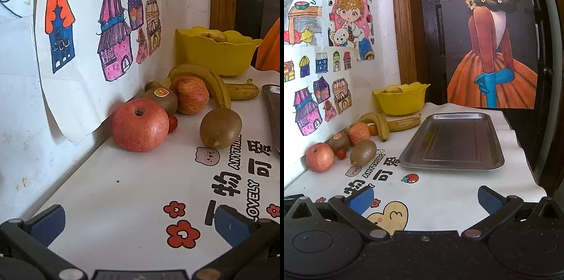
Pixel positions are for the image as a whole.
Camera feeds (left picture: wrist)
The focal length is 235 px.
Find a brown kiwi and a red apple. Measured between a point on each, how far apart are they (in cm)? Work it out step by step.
Brown kiwi: pixel (221, 128), depth: about 28.6 cm
Red apple: pixel (140, 128), depth: about 27.1 cm
Gap in the image plane: about 10.3 cm
Depth gap = 28.6 - 27.1 = 1.5 cm
Total distance = sqrt(gap in the image plane^2 + depth gap^2) = sqrt(10.3^2 + 1.5^2) = 10.4 cm
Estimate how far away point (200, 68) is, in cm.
41.2
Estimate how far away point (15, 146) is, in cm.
18.3
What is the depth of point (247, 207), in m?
0.223
